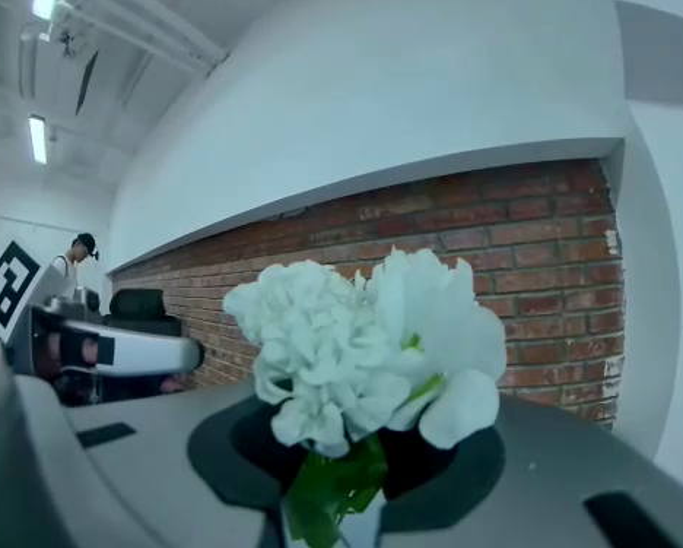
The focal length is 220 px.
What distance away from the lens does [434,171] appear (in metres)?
0.480

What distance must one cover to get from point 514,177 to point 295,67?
35.54 inches

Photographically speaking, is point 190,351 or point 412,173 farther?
point 412,173

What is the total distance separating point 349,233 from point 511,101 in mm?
554

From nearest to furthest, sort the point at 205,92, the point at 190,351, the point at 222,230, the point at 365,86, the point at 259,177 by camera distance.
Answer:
the point at 190,351
the point at 365,86
the point at 259,177
the point at 222,230
the point at 205,92

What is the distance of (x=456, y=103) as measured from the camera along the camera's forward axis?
39.4cm

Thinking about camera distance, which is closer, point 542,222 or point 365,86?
point 542,222

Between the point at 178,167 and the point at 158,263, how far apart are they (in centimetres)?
82.9

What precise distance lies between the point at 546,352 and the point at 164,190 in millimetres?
2083

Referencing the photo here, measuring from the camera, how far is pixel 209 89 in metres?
1.135

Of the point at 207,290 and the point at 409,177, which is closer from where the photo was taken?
the point at 409,177

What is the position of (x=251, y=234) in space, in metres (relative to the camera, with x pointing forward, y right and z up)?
(0.904, -0.386, 0.166)

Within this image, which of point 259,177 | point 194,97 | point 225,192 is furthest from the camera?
point 194,97

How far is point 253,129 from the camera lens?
76.1 cm

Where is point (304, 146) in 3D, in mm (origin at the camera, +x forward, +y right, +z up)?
(611, -117, 387)

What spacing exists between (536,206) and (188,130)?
6.233ft

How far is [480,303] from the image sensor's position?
0.482 metres

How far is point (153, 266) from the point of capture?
158.6cm

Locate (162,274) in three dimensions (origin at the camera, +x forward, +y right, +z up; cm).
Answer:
(144.8, -137.4, -1.7)

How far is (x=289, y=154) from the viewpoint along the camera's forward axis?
63.7 centimetres

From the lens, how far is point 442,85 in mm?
408

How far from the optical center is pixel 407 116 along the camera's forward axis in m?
0.453

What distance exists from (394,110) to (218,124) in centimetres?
99.1
